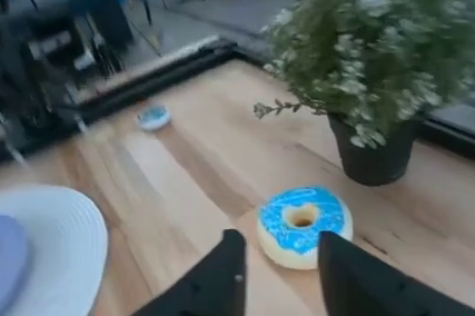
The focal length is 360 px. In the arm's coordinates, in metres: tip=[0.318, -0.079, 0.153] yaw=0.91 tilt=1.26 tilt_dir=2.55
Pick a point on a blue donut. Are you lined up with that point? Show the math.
Blue donut: at (305, 225)
Going straight down, the gripper lands: below the picture
Gap right in the picture ≈ 0.011 m
Gap up in the picture ≈ 0.148 m
Picture right, in the arm's axes = (cos(yaw), sin(yaw)) = (cos(0.91), sin(0.91)) = (0.614, 0.790)
Picture up, in the arm's axes = (-sin(yaw), cos(yaw)) = (-0.790, 0.614)
Move = gap right · picture right + gap up · picture up = 0.011 · (0.614, 0.790) + 0.148 · (-0.790, 0.614) = (-0.110, 0.100) m
Target = tip + move = (0.318, -0.079) + (-0.110, 0.100) = (0.208, 0.021) m
Distance to move = √((-0.110)² + 0.100²) = 0.149 m
Lined up (within 0.02 m)? 0.149 ≥ 0.02, so no
